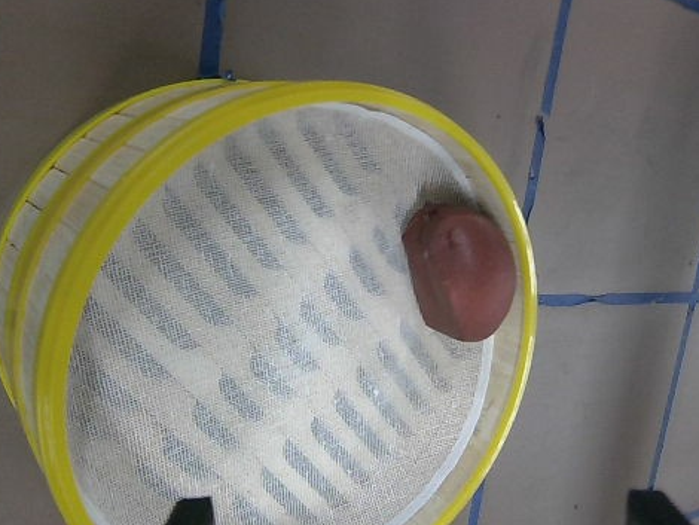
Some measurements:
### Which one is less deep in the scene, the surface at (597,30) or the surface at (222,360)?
The surface at (222,360).

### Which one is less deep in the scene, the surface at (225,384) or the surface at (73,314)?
The surface at (73,314).

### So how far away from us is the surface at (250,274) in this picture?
Around 28.5 cm.

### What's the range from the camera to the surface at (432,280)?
Around 30.4 cm.

